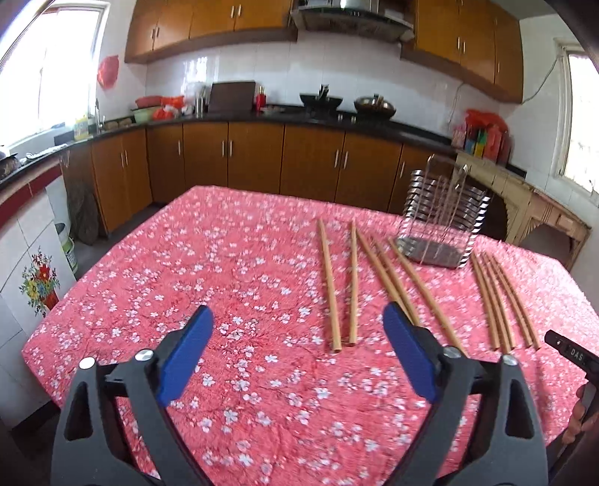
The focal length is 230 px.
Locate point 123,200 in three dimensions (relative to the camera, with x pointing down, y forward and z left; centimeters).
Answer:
(-30.9, 129.0, 125.7)

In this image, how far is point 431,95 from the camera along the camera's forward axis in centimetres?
139.8

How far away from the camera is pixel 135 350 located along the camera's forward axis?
15.2cm

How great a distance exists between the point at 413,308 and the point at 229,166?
1.463 m

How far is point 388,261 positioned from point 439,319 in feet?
0.371

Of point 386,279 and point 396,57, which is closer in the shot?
point 386,279

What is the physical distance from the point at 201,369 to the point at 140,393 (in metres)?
0.131

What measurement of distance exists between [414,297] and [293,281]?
0.151 m

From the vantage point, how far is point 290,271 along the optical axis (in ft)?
0.904

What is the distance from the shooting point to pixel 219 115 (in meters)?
1.359

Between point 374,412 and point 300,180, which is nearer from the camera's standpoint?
point 374,412

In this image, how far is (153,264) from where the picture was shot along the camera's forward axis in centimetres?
25.3

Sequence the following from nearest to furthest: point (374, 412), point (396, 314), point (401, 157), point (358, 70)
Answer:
point (396, 314) → point (374, 412) → point (401, 157) → point (358, 70)

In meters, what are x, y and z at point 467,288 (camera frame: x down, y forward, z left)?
(0.068, 0.273, -0.251)

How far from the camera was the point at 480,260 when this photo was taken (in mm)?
344

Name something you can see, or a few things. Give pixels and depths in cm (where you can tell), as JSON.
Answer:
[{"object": "red floral tablecloth", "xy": [225, 269], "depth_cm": 26.6}, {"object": "empty wire utensil holder", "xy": [441, 220]}]

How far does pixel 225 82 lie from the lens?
1535 millimetres

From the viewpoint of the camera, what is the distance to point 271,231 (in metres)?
0.351
